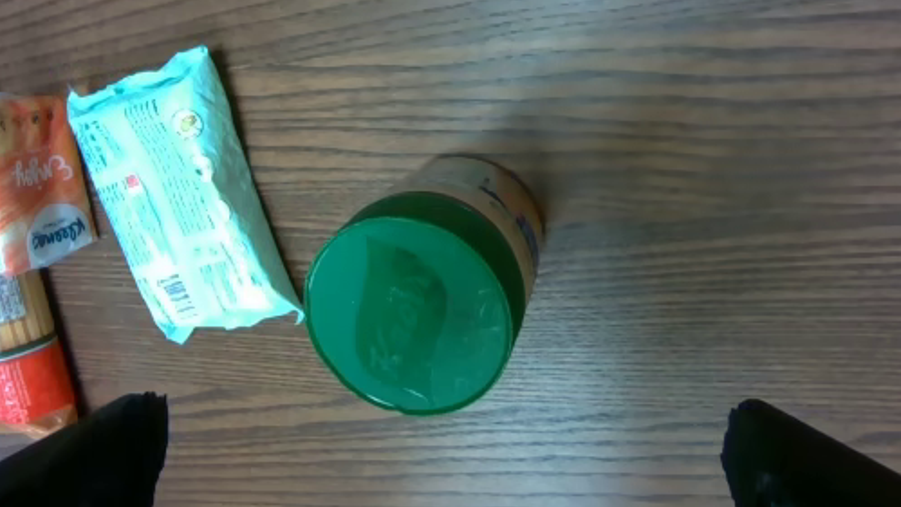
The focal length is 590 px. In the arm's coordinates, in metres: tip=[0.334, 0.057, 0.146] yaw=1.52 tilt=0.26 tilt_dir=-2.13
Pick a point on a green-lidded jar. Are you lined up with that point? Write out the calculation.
Green-lidded jar: at (419, 285)
Going straight down, the gripper lands at: (513, 247)
Offset right in the image ≈ -0.025 m
Offset up in the image ≈ -0.009 m
Image right, in the arm's axes = (cos(yaw), sin(yaw)) = (cos(1.52), sin(1.52)) = (0.051, 0.999)
Image up, in the arm's axes = (-sin(yaw), cos(yaw)) = (-0.999, 0.051)
Move = offset right × image right + offset up × image up = -0.025 × (0.051, 0.999) + (-0.009) × (-0.999, 0.051) = (0.008, -0.025) m
New position = tip + move = (0.334, 0.057) + (0.008, -0.025) = (0.342, 0.032) m
Length of the move = √(0.008² + (-0.025)²) = 0.026 m
Lined up (within 0.02 m)? 0.026 ≥ 0.02, so no
